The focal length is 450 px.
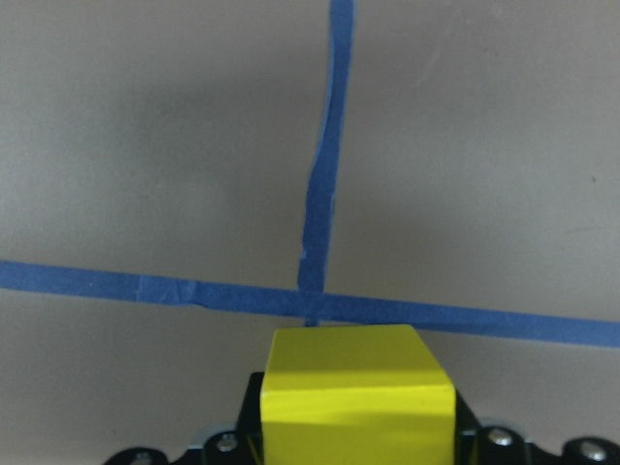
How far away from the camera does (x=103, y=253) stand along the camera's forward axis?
15.6cm

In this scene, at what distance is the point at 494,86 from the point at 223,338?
0.131m

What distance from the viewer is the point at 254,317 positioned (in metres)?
0.161

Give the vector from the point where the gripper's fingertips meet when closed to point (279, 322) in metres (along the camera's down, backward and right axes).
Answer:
(-0.026, -0.001, -0.024)

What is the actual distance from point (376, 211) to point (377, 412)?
7.0 cm

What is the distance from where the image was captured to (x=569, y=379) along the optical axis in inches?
6.66

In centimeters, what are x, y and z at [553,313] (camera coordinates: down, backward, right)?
(3.0, -16.6, 8.9)

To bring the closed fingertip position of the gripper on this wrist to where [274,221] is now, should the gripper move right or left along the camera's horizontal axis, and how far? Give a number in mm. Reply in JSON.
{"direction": "left", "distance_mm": 26}

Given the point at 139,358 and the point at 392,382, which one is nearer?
the point at 392,382

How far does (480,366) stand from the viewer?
16.7 cm

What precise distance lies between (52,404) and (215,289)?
0.236 ft

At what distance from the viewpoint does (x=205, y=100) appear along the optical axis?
153 mm

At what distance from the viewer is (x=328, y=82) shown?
0.154 meters

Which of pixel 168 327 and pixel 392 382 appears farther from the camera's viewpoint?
pixel 168 327

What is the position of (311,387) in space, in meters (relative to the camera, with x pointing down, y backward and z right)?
(0.040, -0.115, -0.001)

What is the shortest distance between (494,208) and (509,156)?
0.063ft

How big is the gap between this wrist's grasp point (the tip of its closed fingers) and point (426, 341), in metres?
0.035

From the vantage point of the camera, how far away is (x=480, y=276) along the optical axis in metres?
0.164

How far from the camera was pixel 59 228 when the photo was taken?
15.4cm

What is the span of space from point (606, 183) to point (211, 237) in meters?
0.144

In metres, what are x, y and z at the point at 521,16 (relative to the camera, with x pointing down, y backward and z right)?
(-0.074, -0.155, 0.072)

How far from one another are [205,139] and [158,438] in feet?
0.358

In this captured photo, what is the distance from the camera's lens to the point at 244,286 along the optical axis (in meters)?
0.159
